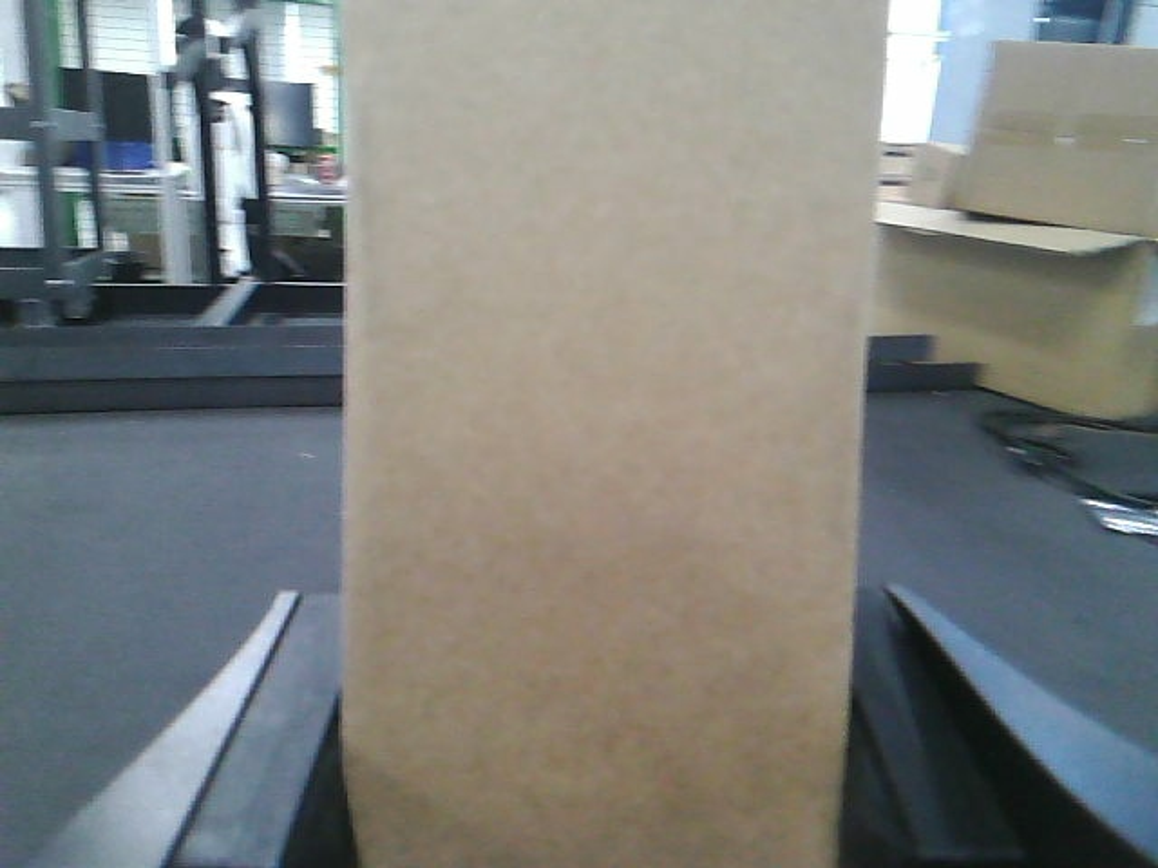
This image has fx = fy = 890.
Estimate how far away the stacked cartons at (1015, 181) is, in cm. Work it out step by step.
Real size ≈ 47.5 cm
Edges: (1015, 44), (1015, 395)
Apparent size = 395 - 44 = 351 px
Distance from the camera = focal length × real size / apparent size = 890 × 47.5 / 351 = 120.4 cm
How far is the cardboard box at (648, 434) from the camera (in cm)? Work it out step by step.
Real size ≈ 4.9 cm
Edges: (344, 434), (860, 434)
Apparent size = 860 - 344 = 516 px
Distance from the camera = focal length × real size / apparent size = 890 × 4.9 / 516 = 8.5 cm
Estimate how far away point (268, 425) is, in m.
1.024
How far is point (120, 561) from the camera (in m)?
0.721
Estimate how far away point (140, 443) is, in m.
0.920
